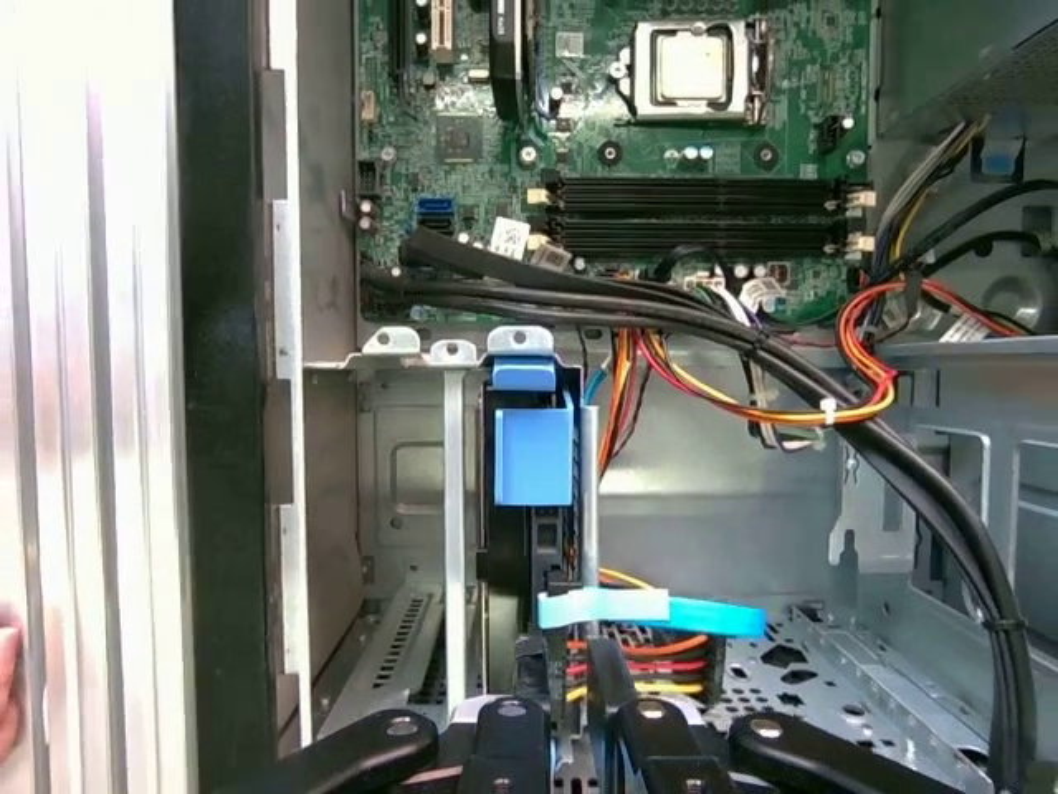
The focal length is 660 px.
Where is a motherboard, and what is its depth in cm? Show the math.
Pixel: (579, 136)
Edges: (357, 161), (867, 161)
Apparent size = 867 − 357 = 510 px
Physical size ≈ 24.4 cm
Depth = focal length × physical size ÷ apparent size = 660 × 24.4 ÷ 510 = 31.6 cm
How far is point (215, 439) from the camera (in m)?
0.159
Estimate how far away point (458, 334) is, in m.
0.325
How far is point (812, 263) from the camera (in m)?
0.319
